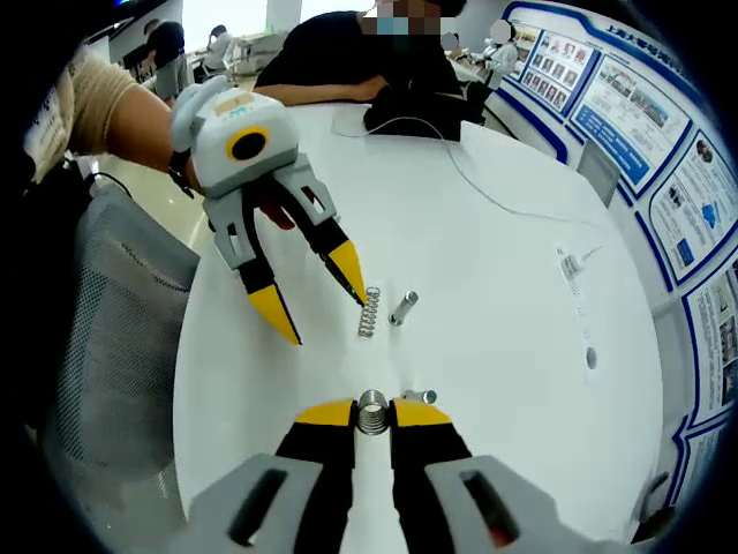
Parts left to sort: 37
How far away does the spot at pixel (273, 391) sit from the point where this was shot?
About 203 mm
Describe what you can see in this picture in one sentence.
Yellow-tipped gripper jaws hold a metal coil over a white table with small metal parts on it, while another gripper with yellow tips reaches in from the left and people sit and stand in the room behind.
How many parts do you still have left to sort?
I still have 37 parts left to sort.
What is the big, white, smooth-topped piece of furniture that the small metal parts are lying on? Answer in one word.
Table
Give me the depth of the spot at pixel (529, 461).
About 196 mm
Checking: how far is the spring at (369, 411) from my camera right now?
About 109 mm
